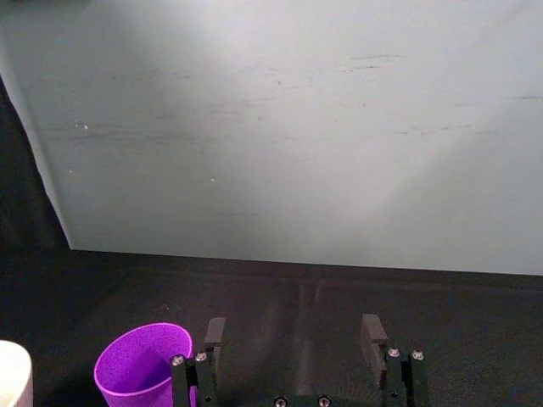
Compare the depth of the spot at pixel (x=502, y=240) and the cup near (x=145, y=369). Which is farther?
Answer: The spot at pixel (x=502, y=240)
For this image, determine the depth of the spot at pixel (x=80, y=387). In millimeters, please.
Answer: 311 mm
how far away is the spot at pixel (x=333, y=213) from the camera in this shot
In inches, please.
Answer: 30 in
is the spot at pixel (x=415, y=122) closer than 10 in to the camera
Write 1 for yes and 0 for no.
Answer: 0
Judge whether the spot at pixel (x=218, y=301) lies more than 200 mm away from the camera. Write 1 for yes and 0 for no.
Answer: 1
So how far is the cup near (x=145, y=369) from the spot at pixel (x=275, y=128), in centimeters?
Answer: 55 cm
